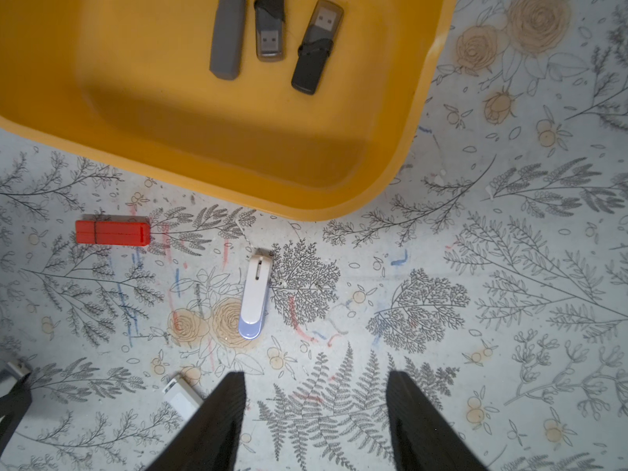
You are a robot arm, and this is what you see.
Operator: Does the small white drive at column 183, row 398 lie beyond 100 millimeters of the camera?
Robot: yes
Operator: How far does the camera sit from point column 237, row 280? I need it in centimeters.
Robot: 20.6 centimeters
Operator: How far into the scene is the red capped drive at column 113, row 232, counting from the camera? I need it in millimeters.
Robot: 202 millimeters
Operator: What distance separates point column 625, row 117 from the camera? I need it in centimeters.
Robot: 17.3 centimeters
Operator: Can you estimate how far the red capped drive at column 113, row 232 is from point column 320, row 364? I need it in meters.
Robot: 0.184 meters
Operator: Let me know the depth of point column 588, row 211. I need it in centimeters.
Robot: 18.0 centimeters
